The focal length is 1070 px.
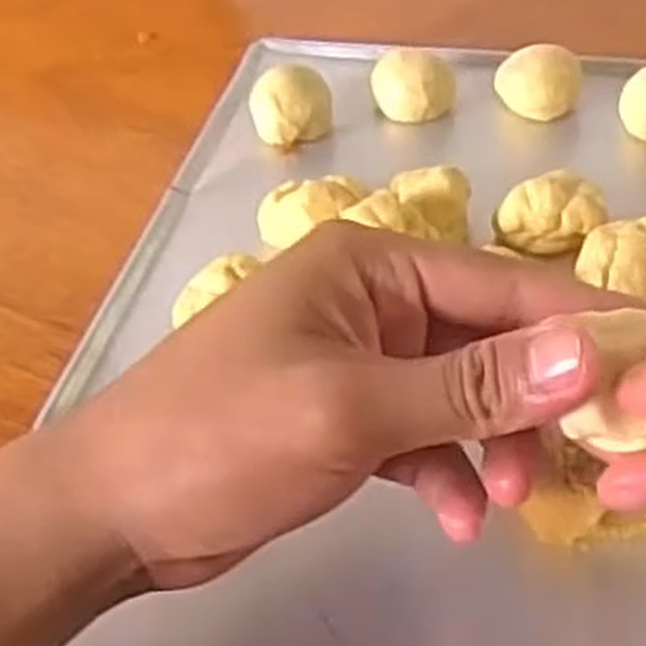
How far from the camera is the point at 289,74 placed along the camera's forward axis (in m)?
0.474

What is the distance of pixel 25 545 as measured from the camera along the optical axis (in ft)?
0.840

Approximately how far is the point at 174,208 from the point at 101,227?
0.033 m

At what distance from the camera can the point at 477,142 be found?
0.498 meters

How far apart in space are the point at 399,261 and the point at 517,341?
0.041m

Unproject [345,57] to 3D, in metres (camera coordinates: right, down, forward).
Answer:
(0.012, -0.132, 0.532)

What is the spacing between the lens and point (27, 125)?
532 millimetres

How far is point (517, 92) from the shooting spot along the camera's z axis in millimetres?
479

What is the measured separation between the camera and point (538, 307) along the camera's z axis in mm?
270

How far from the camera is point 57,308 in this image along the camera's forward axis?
1.426 feet

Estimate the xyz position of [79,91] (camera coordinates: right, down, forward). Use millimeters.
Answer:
(-120, -115, 545)

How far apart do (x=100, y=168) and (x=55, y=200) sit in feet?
0.089

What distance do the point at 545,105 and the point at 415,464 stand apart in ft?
0.735

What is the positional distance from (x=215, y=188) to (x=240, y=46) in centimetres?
12.0

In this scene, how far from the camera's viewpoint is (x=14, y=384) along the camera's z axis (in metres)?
0.409

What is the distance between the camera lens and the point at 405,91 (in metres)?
0.481

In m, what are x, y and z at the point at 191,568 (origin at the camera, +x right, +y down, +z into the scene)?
(-0.034, 0.064, 0.283)
